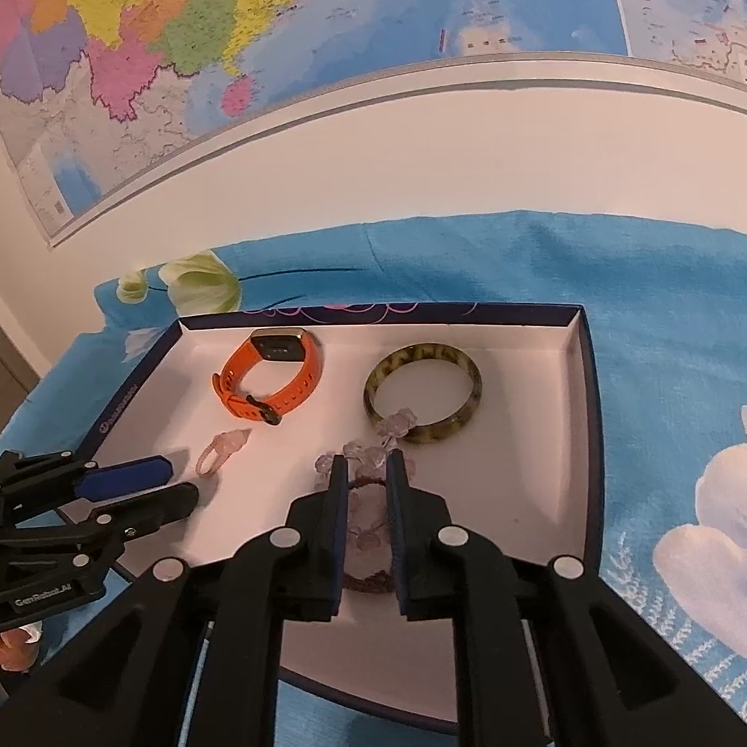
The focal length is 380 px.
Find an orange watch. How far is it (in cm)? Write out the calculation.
Pixel: (267, 343)
Edges: (233, 414), (309, 333)
Span in pixels = √((309 - 233)² + (414 - 333)²) = 111 px
Actual span ≈ 6.7 cm
Distance = focal length × actual span / span in pixels = 380 × 6.7 / 111 = 22.9 cm
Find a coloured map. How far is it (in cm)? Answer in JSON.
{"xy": [99, 104], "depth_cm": 24.8}
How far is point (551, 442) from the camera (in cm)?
15.5
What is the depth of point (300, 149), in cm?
25.0
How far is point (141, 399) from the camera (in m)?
0.26
